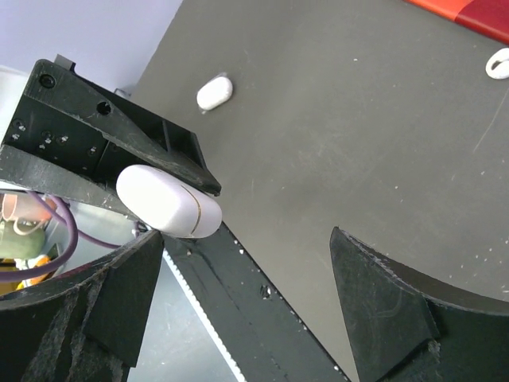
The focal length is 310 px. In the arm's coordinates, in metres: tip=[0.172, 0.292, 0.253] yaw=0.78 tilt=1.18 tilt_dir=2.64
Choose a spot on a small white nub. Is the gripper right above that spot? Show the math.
Small white nub: pixel (216, 91)
Going straight down, the gripper lands at: (371, 251)
Offset right in the picture ≈ -0.209 m
Offset up in the picture ≈ 0.248 m
Picture right, in the arm's axes = (cos(yaw), sin(yaw)) = (cos(0.78), sin(0.78)) = (0.711, 0.703)
Picture up, in the arm's axes = (-sin(yaw), cos(yaw)) = (-0.703, 0.711)
Move = offset right · picture right + offset up · picture up = -0.209 · (0.711, 0.703) + 0.248 · (-0.703, 0.711) = (-0.323, 0.029) m
New position = tip + move = (0.172, 0.292) + (-0.323, 0.029) = (-0.151, 0.321) m
Length of the move = √((-0.323)² + 0.029²) = 0.324 m
Lined up (within 0.02 m)? 0.324 ≥ 0.02, so no
